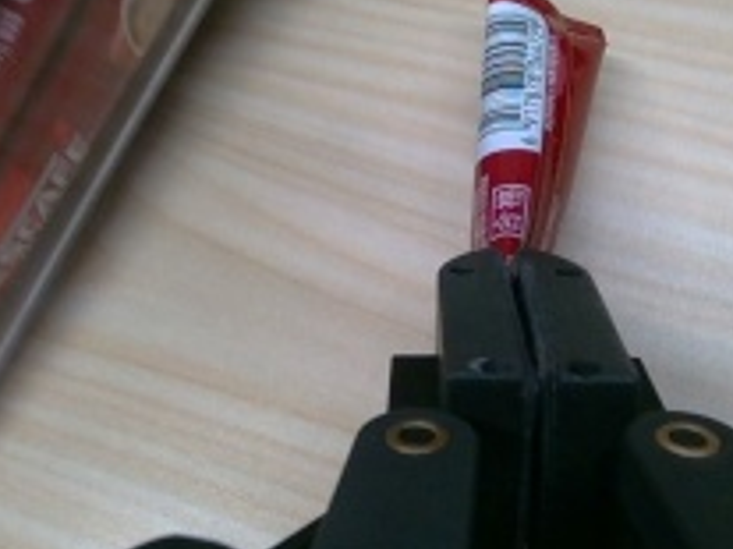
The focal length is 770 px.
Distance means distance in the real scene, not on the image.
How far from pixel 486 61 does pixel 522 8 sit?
0.011 metres

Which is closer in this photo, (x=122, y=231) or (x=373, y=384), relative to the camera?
(x=373, y=384)

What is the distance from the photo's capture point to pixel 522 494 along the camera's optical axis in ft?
0.252

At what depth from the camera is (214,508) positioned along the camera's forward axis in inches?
5.30

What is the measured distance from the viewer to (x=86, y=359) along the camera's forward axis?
0.495 ft

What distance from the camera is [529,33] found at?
0.129 metres

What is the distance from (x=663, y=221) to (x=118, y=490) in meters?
0.110

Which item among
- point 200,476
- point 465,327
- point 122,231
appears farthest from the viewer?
point 122,231

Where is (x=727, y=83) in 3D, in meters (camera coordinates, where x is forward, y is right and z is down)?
(0.150, 0.074, -0.039)

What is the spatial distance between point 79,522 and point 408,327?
0.066m

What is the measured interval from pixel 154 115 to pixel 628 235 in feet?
0.342

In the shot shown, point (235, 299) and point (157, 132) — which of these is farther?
point (157, 132)

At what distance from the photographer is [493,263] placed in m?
0.102

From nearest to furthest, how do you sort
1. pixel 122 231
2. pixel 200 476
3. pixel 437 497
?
pixel 437 497 < pixel 200 476 < pixel 122 231

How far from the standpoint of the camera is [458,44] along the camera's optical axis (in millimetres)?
166

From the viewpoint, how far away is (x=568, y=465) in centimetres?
7.5

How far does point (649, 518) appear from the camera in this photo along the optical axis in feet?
0.204

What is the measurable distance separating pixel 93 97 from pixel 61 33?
0.044 feet

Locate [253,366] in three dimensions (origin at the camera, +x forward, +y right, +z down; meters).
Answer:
(0.144, -0.020, 0.017)

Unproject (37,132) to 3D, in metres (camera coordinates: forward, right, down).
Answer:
(0.130, -0.054, -0.023)

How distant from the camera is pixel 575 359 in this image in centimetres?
7.7

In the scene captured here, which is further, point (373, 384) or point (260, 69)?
point (260, 69)

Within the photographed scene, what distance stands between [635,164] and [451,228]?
38 millimetres
